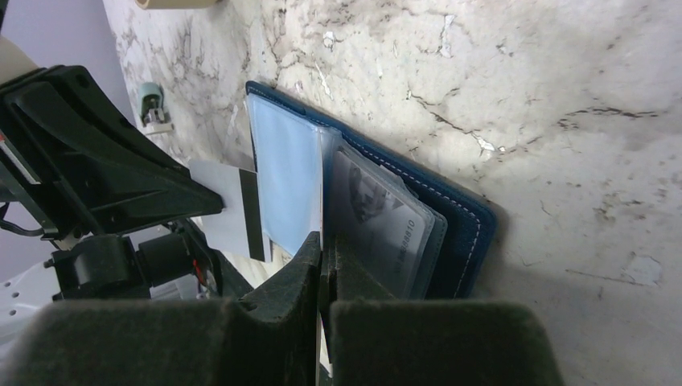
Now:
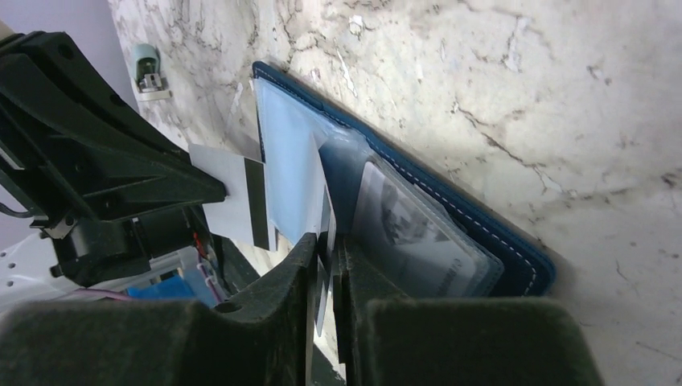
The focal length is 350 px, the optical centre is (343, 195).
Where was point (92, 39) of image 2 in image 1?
[101, 84]
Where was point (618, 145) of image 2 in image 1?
[526, 103]
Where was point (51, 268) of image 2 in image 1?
[54, 297]
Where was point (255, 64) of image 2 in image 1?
[247, 84]
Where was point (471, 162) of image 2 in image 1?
[426, 138]
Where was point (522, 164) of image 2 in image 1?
[463, 132]
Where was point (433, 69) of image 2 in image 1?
[390, 66]
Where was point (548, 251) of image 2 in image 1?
[491, 204]
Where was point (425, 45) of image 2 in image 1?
[382, 47]
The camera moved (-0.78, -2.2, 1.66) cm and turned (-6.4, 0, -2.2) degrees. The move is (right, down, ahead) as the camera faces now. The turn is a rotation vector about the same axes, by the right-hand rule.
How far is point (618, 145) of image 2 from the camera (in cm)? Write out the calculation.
In image 1: (526, 103)
Lens distortion: small
With the camera's turn undone = (526, 103) rotated by (6.4, 0, 2.2) degrees = (537, 67)
Parallax in x = 537 - 618 = -81 px
Pixels from centre = 537 - 343 = 194 px
Depth = (focal length * move right - pixels from centre * move ahead) / parallax = (350 * (-0.78) - 194 * 1.66) / (-81) = (-273 - 322.04) / (-81) = -595.04 / (-81) = 7.3 cm
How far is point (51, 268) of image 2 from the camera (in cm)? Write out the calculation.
In image 1: (54, 297)
Lens distortion: small
With the camera's turn undone = (54, 297) rotated by (6.4, 0, 2.2) degrees = (58, 245)
Parallax in y = 245 - 268 = -23 px
Pixels from centre = 245 - 195 = 50 px
Depth = (focal length * move down - pixels from centre * move ahead) / parallax = (350 * (-2.2) - 50 * 1.66) / (-23) = (-770 - 83) / (-23) = -853 / (-23) = 37.1 cm
